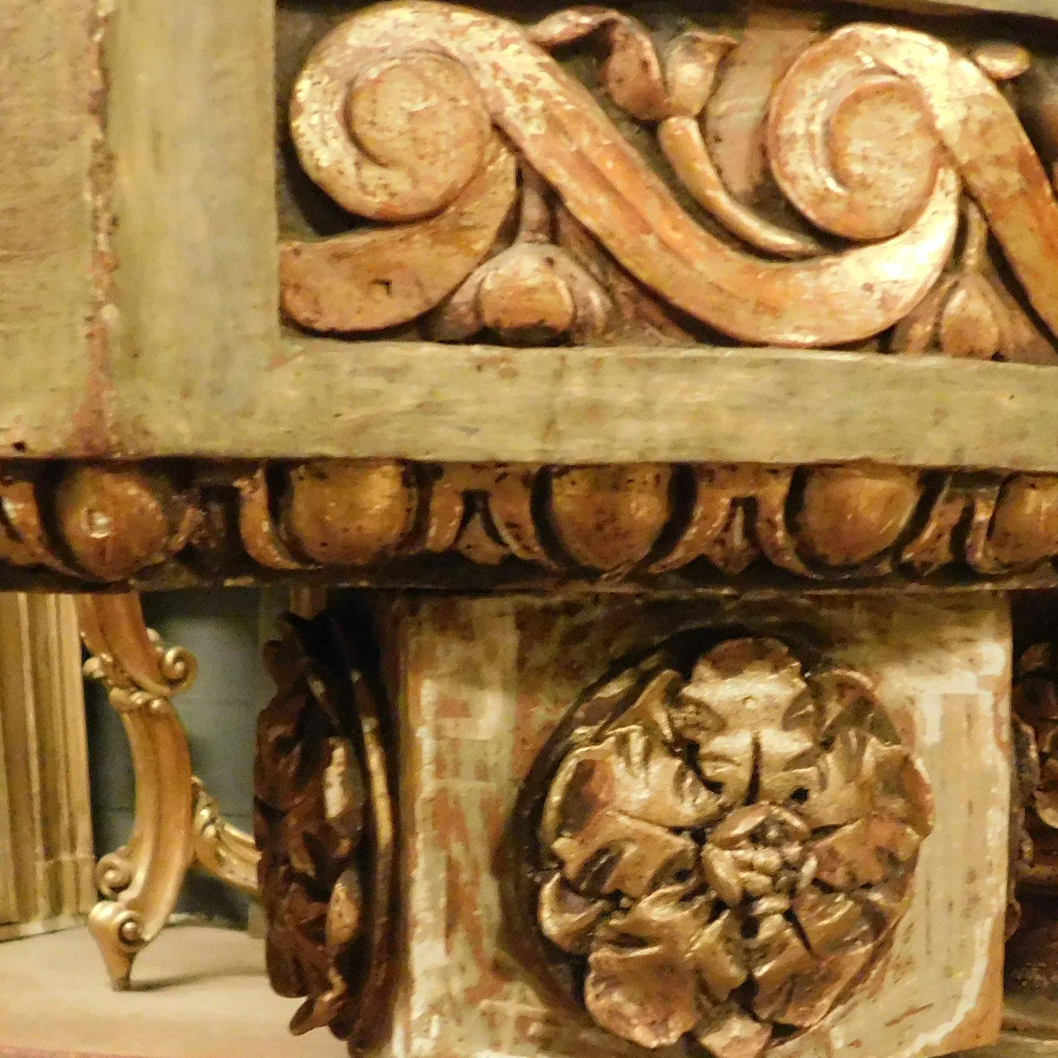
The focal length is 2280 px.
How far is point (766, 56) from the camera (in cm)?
37.3
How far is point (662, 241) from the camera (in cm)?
36.5
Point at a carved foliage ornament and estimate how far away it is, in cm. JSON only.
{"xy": [780, 189], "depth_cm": 37.2}
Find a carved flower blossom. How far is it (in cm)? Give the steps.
Position in the image: (728, 847)
Opposite edges: (640, 1047), (804, 661)
Size in pixels = √((804 − 640)² + (1047 − 661)²) = 419 px
Real size ≈ 7.5 cm
Distance from the camera = focal length × real size / size in pixels = 2280 × 7.5 / 419 = 40.8 cm
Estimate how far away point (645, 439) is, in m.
0.37
